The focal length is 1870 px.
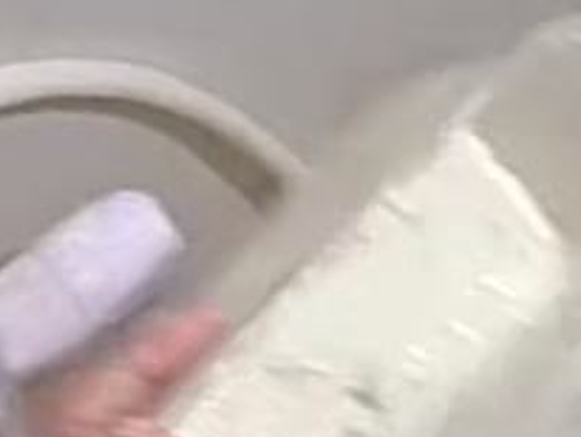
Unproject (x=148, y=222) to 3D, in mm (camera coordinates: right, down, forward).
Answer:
(-45, 1, 592)

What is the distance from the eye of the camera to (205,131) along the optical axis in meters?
0.64

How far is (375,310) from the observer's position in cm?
52.3

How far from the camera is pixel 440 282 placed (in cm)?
53.0

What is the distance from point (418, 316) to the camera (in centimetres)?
52.6

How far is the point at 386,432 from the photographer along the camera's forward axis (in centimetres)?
50.2

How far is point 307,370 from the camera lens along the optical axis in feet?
1.64

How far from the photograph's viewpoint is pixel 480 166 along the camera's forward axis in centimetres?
53.8

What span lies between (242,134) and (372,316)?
0.455ft

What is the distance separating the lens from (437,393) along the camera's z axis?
52.8cm

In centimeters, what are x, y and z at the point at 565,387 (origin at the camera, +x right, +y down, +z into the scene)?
(7.6, 4.7, 51.7)

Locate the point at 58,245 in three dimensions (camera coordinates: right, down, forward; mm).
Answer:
(-74, 9, 590)

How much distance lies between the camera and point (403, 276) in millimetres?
529
